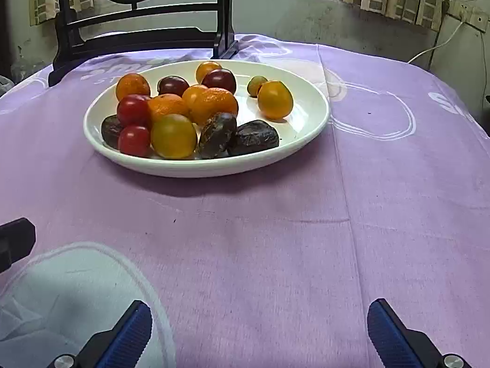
true width of the orange-yellow fruit seen at (275,98) (inches) ... 1.4
far object the small red tomato seen at (135,138) vs the orange-yellow fruit seen at (275,98) ... orange-yellow fruit
